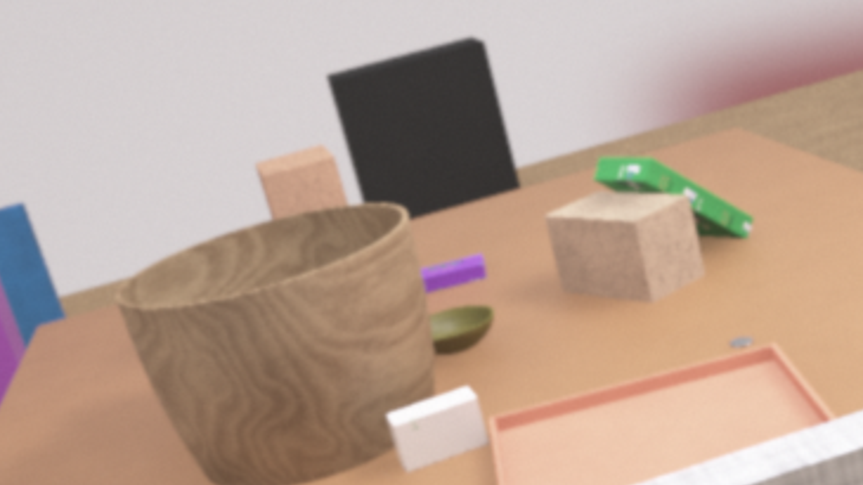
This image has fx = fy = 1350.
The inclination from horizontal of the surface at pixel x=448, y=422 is 89 degrees.
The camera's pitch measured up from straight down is 76 degrees.
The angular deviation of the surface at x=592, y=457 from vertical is 90 degrees.
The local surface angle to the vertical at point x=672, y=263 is 0 degrees.
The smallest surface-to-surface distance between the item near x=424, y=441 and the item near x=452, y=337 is 6.9 in.
